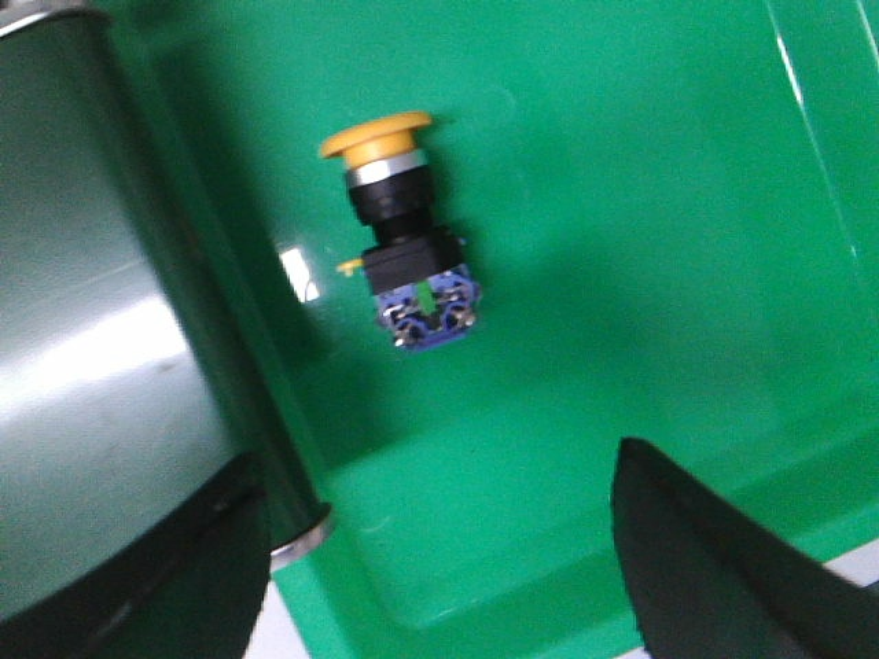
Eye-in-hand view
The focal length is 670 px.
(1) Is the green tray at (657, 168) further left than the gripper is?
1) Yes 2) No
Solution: 2
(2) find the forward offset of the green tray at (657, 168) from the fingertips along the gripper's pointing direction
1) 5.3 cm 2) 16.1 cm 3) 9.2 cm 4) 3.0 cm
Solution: 2
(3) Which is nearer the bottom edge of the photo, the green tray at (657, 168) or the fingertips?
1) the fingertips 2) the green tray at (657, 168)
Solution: 1
